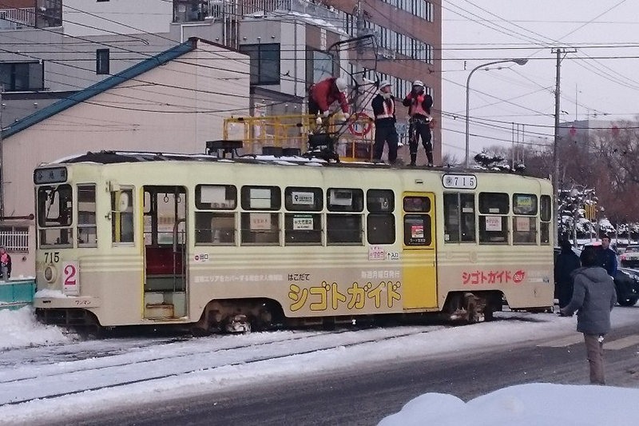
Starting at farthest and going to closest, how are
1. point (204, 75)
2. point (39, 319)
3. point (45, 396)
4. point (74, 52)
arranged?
point (74, 52) → point (204, 75) → point (39, 319) → point (45, 396)

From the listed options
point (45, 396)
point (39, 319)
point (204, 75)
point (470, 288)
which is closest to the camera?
point (45, 396)

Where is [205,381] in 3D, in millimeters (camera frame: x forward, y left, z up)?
(12672, 1373, -2033)

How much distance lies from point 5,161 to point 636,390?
131 ft

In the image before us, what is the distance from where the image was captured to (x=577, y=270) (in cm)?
1192

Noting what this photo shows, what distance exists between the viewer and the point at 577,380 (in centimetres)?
1319

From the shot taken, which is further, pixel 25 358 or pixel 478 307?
pixel 478 307

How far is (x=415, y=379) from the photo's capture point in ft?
44.0

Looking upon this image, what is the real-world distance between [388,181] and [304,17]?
104 ft

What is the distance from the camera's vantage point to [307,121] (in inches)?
918

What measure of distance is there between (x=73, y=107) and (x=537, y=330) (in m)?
28.3

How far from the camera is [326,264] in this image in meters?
18.7

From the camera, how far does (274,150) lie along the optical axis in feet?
66.1

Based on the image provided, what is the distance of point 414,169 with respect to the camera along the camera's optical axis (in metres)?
20.2

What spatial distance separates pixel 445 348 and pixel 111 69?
129 ft

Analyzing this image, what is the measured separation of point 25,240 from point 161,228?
812 inches

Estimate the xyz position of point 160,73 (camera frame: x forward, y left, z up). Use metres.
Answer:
(43.41, 6.55, 5.74)

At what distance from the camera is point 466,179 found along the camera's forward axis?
20.8m

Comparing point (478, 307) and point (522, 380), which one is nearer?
point (522, 380)

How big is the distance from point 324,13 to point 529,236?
35197mm

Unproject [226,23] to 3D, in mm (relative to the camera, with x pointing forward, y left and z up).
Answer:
(50500, 4474, 9101)

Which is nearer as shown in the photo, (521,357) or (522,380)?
(522,380)

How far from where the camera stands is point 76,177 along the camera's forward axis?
1692 cm
